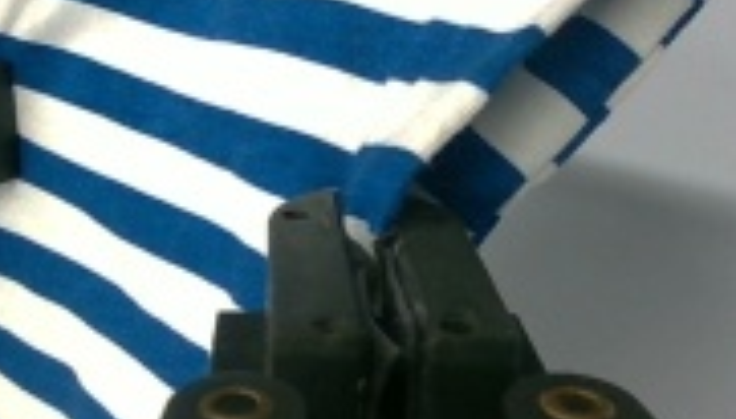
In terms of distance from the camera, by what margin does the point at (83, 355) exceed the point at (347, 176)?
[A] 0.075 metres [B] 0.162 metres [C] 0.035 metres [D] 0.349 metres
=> [C] 0.035 metres
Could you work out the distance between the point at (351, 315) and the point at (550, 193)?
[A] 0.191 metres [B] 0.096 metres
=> [A] 0.191 metres
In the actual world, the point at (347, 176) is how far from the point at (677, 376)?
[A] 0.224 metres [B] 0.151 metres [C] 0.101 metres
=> [B] 0.151 metres
